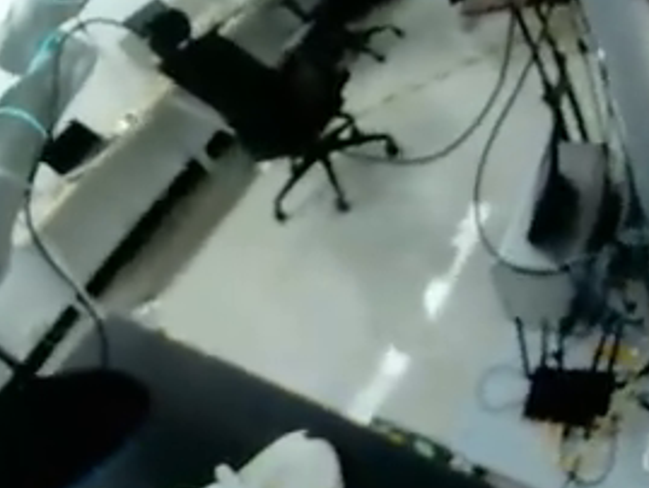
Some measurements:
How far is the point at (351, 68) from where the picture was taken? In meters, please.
3.450 m.

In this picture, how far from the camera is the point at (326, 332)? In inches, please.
69.3 in.

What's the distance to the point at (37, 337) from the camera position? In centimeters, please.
288.0 cm.

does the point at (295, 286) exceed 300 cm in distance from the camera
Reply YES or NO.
NO.

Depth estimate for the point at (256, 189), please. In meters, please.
2.906 m.

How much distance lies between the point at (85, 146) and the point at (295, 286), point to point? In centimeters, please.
163.7 cm.

